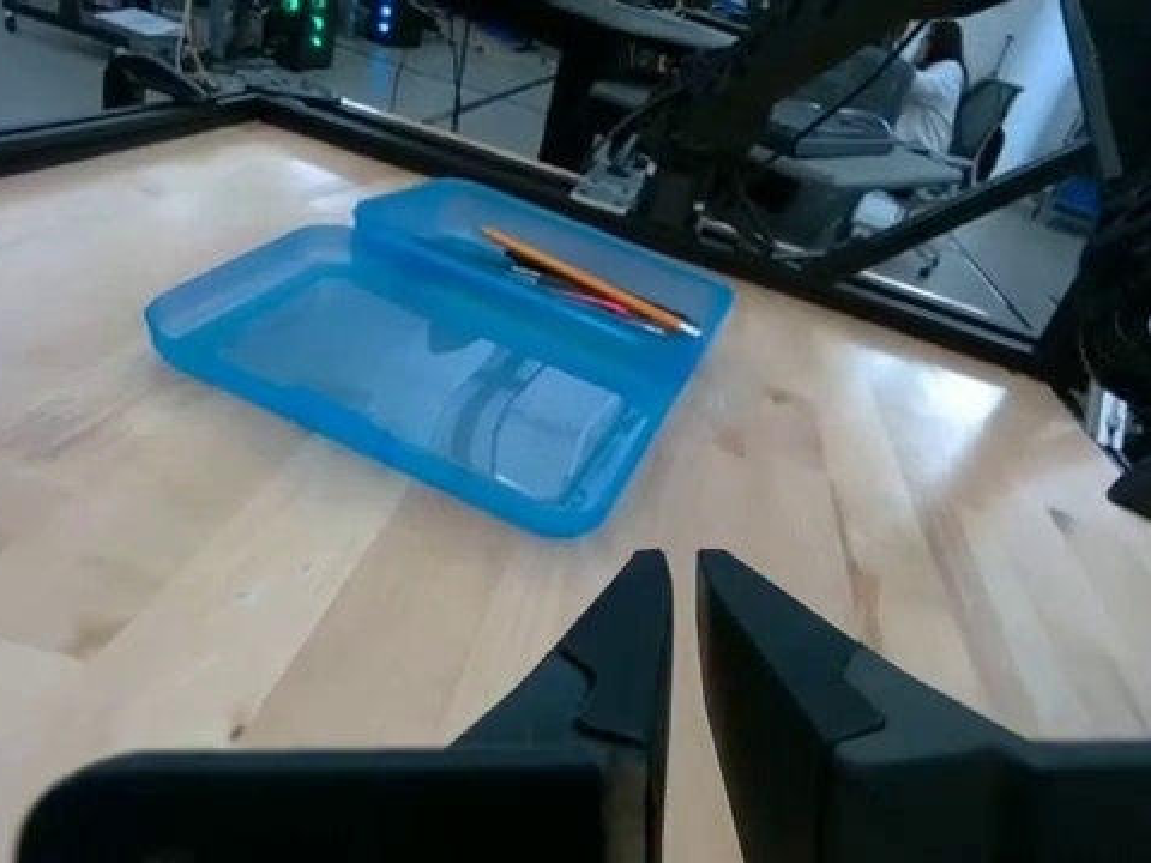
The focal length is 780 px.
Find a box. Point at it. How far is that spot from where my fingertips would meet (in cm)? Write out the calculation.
Where the fingertips would meet: pixel (675, 577), depth ≈ 11.0 cm
Box: pixel (432, 360), depth ≈ 38.9 cm
Forward = object depth − fingertip depth = 38.9 − 11.0 = 27.9 cm
Right of the fingertips ≈ -9.5 cm
Down from the fingertips ≈ -5.9 cm
Straight-line distance = √(forward² + right² + down²) = √(27.9² + (-9.5)² + (-5.9)²) = 30.1 cm
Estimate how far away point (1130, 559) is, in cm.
43.2
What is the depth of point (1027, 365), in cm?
66.1
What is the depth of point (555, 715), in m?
0.063
